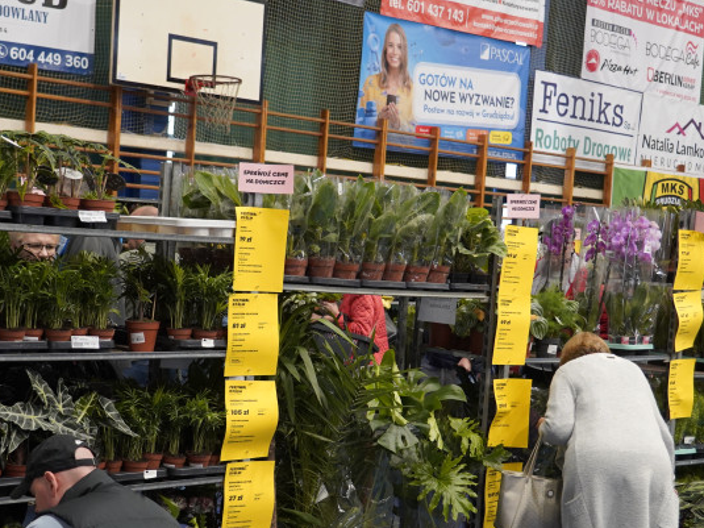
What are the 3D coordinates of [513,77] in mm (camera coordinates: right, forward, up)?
(1661, 11590, 1915)

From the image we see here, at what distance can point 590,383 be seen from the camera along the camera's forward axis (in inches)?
182

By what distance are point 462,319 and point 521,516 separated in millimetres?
954

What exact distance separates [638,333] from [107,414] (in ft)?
9.50

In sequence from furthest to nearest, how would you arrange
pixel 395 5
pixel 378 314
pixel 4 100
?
pixel 395 5 > pixel 4 100 > pixel 378 314

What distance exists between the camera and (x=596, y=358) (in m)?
4.69

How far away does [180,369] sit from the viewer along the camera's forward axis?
4.74 m

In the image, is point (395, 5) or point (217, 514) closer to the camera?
point (217, 514)

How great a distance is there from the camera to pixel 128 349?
3.90m

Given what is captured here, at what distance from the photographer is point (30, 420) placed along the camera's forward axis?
3535 millimetres

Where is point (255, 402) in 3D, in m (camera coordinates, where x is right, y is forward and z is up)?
(-0.36, 4.13, -0.52)

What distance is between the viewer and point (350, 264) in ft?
14.3

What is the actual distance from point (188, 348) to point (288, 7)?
6.76 m

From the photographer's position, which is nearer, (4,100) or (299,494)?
(299,494)

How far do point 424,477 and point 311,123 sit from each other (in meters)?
6.56

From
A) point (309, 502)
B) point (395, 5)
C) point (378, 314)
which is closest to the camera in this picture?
point (309, 502)

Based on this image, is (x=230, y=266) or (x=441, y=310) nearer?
(x=230, y=266)

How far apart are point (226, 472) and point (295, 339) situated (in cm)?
63

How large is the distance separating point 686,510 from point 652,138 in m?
7.94

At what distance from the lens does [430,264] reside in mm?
4739

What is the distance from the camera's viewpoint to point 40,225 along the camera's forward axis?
3.54 meters

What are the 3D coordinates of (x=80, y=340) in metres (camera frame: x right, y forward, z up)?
(-0.91, 3.70, -0.26)

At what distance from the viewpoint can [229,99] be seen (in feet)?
31.7
